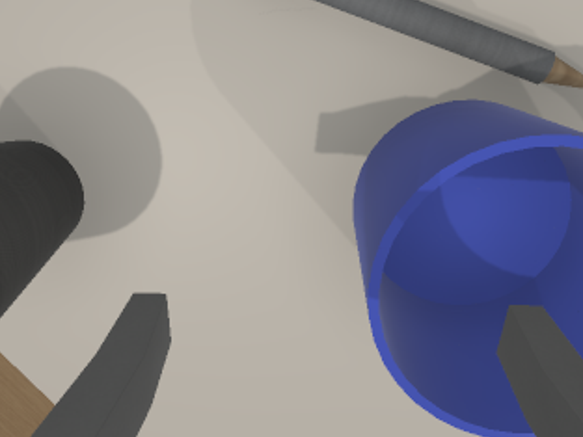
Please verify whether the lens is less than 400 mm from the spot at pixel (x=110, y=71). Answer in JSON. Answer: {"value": true}
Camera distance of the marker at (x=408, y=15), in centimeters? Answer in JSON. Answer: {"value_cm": 18.2}
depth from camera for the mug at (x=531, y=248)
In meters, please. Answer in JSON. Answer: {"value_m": 0.217}
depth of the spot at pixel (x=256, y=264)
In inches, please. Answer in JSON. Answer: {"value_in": 9.1}
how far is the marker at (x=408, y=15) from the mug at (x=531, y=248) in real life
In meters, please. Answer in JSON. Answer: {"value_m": 0.108}
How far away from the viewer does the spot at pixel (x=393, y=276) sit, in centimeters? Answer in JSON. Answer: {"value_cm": 22.5}
